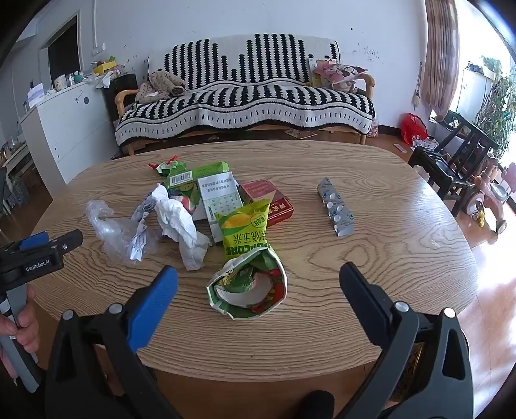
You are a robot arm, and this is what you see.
- Is the red box located at (280, 211) nearer to the camera than the open green snack wrapper located at (248, 287), or the other way round? Return JSON.
- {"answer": "open green snack wrapper"}
- How much jaw opening does the silver pill blister located at (337, 206) require (centimeters)? A rough figure will do. Return JSON.
- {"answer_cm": 3}
- Give me the depth of the oval wooden table located at (387, 258). Measure in centimeters. A rough figure will do. Return JSON.
- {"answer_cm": 25}
- Is the striped sofa located at (245, 93) nearer to the camera than the cigarette box located at (219, 200), or the other way round? Return JSON.
- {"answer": "cigarette box"}
